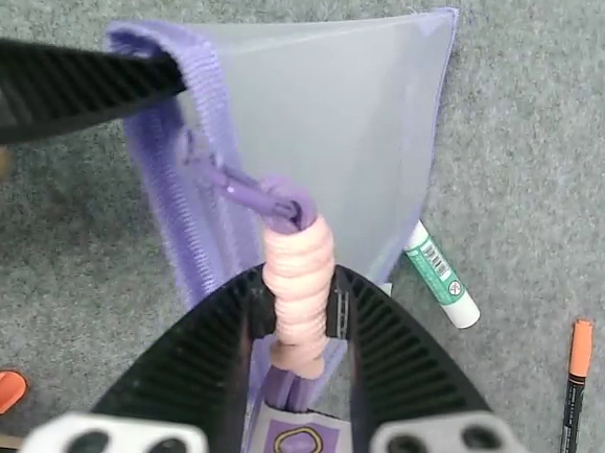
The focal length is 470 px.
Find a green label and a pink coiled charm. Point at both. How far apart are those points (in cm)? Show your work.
Green label: pixel (441, 277), depth ≈ 32.0 cm
Pink coiled charm: pixel (297, 255), depth ≈ 11.7 cm
Offset in the image plane ≈ 9.6 cm
Depth offset = 32.0 - 11.7 = 20.3 cm
Total distance = sqrt(offset in the image plane^2 + depth offset^2) = sqrt(9.6^2 + 20.3^2) = 22.5 cm
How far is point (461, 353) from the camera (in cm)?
34.4
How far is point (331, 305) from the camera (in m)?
0.124
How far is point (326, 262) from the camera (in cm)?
12.2
